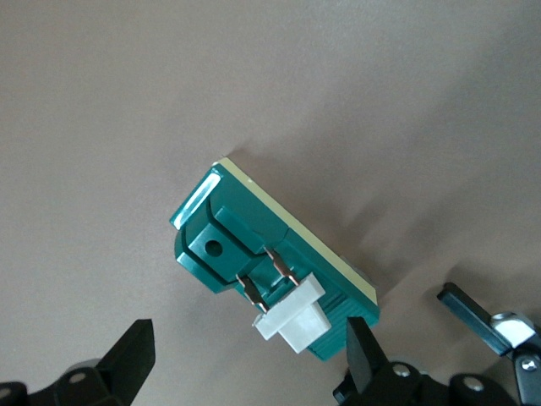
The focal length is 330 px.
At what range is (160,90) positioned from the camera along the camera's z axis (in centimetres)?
18.6

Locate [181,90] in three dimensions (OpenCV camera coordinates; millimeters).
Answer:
(-51, -64, 184)

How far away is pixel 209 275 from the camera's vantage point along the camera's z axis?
0.159 m

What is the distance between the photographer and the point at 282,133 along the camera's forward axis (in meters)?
0.179

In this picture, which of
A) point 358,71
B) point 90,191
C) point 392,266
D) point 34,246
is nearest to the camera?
point 358,71

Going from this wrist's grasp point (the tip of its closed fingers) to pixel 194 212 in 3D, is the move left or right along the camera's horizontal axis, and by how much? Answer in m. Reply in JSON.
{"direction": "left", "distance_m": 0.030}

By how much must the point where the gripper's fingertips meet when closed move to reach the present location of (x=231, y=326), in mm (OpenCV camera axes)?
(-18, 24, 61)

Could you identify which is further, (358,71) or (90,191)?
(90,191)

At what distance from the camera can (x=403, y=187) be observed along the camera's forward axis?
17.6 centimetres

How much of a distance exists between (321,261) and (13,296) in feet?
0.827

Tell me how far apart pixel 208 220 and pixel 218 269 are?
0.025 meters

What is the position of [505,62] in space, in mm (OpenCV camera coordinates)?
(108, -66, 150)

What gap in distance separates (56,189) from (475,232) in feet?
0.858

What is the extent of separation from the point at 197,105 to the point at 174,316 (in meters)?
0.146

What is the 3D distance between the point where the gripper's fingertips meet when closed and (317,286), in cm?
3.9

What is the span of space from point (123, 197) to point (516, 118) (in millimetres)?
224

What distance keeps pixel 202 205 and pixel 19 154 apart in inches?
5.86

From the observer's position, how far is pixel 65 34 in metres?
0.188

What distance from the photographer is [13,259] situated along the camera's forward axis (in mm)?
247

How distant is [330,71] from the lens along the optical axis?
0.544 feet

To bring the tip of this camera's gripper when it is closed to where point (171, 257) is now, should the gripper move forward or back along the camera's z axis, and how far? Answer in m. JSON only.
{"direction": "forward", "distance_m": 0.054}

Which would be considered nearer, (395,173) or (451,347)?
(395,173)

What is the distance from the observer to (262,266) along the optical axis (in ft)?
0.548

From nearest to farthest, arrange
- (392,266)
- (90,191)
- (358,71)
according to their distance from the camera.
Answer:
(358,71)
(392,266)
(90,191)

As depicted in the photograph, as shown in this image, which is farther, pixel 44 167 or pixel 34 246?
pixel 34 246

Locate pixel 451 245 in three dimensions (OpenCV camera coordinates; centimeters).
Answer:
(9.9, 2.3, 18.0)

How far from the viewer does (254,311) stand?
0.218 m
